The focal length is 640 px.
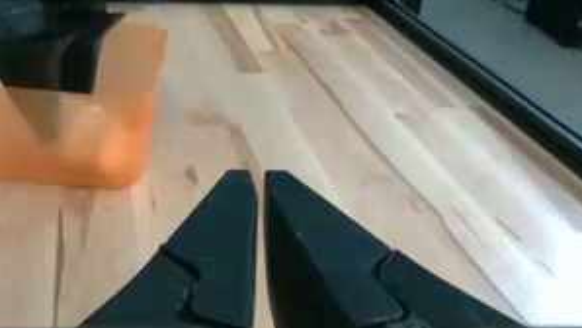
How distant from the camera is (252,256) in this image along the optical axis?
7.6 centimetres

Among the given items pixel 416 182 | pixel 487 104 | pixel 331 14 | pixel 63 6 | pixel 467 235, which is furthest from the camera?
pixel 331 14

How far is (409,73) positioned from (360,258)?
0.554 meters

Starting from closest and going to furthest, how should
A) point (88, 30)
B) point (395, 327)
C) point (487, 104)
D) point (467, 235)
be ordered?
point (395, 327) < point (88, 30) < point (467, 235) < point (487, 104)

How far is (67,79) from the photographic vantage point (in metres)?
0.358

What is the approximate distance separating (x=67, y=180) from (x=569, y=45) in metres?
3.331

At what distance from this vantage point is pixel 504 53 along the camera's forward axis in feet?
10.113

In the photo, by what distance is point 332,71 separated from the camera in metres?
0.595

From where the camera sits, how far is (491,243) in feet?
1.309

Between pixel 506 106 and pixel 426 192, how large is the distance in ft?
0.532

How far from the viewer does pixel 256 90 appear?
542 millimetres

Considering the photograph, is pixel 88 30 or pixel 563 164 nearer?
pixel 88 30

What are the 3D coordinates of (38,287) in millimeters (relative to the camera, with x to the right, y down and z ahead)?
(-126, 62, 311)

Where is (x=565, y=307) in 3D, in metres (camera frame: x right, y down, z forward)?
(0.140, 0.073, 0.359)

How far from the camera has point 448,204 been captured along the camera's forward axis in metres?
0.428

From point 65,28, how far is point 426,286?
0.310 metres

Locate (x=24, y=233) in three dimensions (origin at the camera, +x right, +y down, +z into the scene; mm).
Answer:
(-148, 39, 342)

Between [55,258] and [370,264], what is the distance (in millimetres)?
291

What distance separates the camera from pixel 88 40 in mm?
365

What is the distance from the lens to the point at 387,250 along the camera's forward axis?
80 mm

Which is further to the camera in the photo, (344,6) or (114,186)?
(344,6)

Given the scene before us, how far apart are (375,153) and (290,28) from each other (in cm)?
25.9

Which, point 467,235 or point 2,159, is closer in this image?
point 2,159
